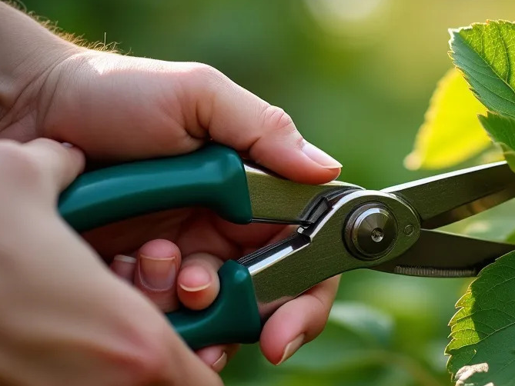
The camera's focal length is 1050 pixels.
The camera sees the tool handle grip at <159, 188> at a depth of 39.7 centimetres.
The pruning shears sits 42.7 centimetres from the camera.
From the lens, the shear blade at <463, 191> is about 43.8 centimetres away.
